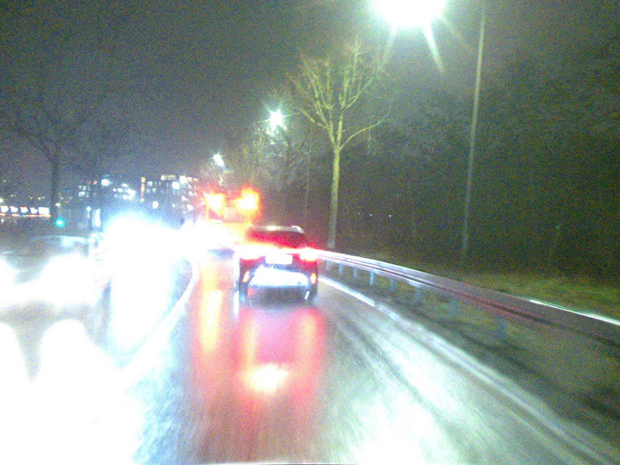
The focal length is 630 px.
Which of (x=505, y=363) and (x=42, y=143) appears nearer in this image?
(x=505, y=363)

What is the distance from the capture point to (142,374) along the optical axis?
647cm

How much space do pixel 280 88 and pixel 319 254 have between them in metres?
12.1

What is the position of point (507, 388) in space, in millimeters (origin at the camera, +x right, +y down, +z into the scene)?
(1919, 1451, 6127)

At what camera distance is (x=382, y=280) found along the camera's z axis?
17.8 m

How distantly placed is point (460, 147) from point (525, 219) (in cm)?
1251

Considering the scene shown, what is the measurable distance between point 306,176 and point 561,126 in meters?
15.1

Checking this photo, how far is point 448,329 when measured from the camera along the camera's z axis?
8.99 meters

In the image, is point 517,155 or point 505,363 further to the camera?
point 517,155

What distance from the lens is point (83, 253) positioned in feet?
37.1

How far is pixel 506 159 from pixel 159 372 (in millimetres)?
36720

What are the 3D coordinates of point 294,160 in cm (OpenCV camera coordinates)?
(-93, -407, 3703)

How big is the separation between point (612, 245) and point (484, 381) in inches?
890

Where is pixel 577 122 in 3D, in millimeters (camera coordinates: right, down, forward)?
(14044, -5515, 32927)

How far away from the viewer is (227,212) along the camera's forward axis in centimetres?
3222

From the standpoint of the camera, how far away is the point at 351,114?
27.5 m

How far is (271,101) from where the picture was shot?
2387 centimetres

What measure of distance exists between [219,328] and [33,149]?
52.2ft

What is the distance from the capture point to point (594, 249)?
2247cm

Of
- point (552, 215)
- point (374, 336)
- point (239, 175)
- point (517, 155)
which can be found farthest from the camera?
point (239, 175)

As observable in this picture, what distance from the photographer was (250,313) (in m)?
12.1

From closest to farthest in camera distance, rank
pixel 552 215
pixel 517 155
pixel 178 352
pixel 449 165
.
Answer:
1. pixel 178 352
2. pixel 517 155
3. pixel 552 215
4. pixel 449 165
